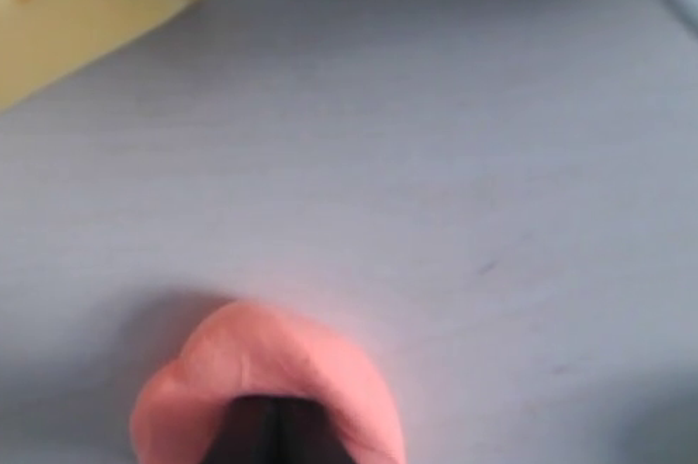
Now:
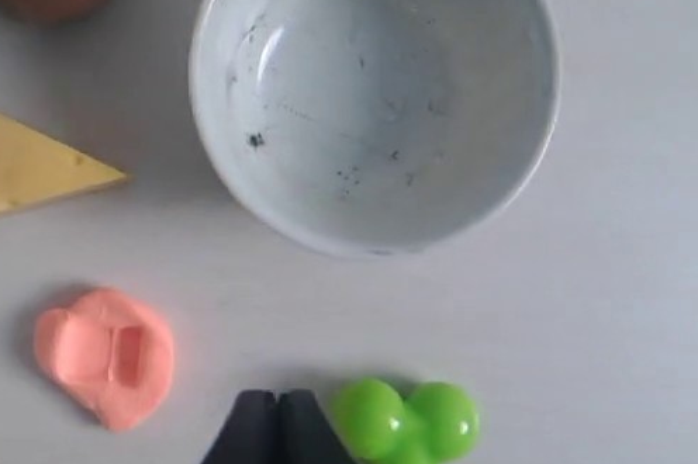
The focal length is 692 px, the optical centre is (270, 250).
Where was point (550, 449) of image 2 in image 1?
out of view
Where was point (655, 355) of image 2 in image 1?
out of view
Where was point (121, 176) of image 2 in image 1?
[188, 8]
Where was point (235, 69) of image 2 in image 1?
out of view
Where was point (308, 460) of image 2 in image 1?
on the gripper
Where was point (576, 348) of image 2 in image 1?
out of view
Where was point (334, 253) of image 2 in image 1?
out of view
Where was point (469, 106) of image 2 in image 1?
out of view
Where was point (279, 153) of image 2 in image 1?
out of view
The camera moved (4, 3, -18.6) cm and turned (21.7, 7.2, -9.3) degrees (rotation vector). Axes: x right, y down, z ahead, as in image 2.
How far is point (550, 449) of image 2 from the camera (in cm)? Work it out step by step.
Match in image 1: out of view, so can't triangulate
Estimated depth ≈ 31.2 cm
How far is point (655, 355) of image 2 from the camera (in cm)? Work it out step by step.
Match in image 1: out of view, so can't triangulate
Estimated depth ≈ 31.4 cm
